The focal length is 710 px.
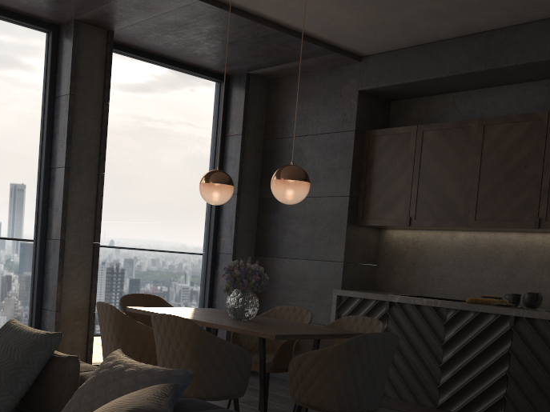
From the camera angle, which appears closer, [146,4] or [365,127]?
[146,4]

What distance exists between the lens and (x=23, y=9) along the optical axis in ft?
18.9

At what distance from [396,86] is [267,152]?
1558mm

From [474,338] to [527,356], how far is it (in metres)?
0.41

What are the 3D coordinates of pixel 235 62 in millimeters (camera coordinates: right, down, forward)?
(-379, -1341, 6923)

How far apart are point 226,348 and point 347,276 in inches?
119

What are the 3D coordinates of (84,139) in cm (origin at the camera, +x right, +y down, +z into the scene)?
(-161, -56, 599)

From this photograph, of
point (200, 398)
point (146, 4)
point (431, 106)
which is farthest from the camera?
point (431, 106)

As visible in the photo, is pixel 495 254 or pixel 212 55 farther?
pixel 212 55

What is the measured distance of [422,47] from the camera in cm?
620

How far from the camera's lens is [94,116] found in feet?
19.9

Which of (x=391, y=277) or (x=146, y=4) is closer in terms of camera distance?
(x=146, y=4)

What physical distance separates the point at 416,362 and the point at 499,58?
2.43 metres

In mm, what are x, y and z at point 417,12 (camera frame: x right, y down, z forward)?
(1031, -1395, 5491)

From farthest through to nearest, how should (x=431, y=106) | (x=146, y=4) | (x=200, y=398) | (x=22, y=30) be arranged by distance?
(x=431, y=106), (x=22, y=30), (x=146, y=4), (x=200, y=398)

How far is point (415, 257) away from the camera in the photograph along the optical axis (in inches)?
258

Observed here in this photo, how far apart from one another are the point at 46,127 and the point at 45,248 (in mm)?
1019

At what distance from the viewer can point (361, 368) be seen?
3619mm

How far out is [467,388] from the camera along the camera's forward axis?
5397 mm

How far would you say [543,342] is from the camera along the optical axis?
5016 millimetres

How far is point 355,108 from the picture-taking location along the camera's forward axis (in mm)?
6632

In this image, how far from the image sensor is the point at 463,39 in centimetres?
593

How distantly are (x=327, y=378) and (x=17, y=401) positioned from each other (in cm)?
157
